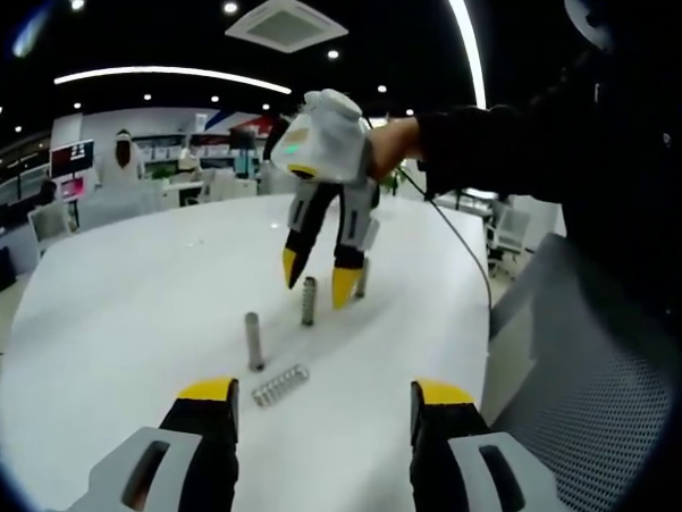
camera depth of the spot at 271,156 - 7.5 in
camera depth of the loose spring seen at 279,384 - 6.9 in
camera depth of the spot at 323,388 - 7.2 in
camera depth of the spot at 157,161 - 137.0 in
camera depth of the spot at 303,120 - 6.9 in
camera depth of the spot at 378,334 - 10.3 in
